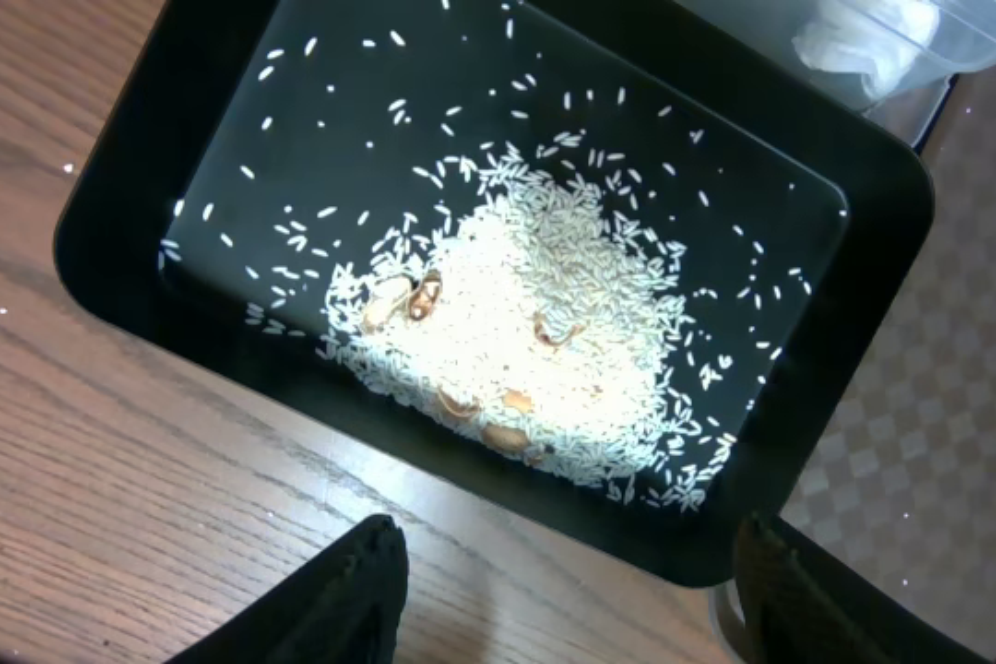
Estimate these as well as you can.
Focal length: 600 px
[request] Left or right of the claw is the shallow black tray at pixel (882, 259)?
[reply] right
